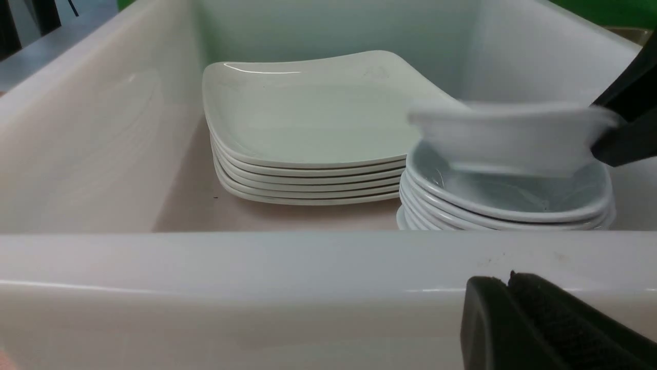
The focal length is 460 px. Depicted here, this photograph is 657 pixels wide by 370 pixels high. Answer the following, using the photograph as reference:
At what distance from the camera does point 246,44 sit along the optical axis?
1.862 ft

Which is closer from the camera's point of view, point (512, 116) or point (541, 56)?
point (512, 116)

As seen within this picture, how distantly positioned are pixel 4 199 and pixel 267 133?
0.241 metres

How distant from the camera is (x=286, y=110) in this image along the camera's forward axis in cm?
47.1

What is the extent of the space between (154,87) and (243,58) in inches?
8.49

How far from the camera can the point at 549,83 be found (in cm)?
40.0

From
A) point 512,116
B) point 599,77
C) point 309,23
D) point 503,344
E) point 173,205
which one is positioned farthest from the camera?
point 309,23

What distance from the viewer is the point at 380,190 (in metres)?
0.376

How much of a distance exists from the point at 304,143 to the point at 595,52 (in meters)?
0.236

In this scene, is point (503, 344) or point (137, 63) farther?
point (137, 63)

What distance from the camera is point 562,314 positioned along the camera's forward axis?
0.319 feet

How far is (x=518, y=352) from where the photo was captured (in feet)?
0.282

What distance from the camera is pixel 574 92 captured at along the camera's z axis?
363 millimetres

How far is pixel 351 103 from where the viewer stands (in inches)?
19.27

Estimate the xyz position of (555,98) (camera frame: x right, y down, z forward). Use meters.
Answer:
(0.189, -0.078, 0.392)

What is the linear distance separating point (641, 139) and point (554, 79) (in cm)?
20.4

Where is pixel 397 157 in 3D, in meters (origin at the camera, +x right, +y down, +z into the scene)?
(0.052, -0.026, 0.366)

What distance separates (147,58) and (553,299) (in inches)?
13.84

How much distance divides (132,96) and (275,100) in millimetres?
173

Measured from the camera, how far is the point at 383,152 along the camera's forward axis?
0.398m

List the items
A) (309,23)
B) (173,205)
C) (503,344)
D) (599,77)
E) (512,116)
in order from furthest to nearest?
(309,23) > (173,205) > (599,77) > (512,116) > (503,344)

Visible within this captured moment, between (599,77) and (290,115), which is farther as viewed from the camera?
(290,115)

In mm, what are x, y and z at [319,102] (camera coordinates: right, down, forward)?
(-12, -94, 491)
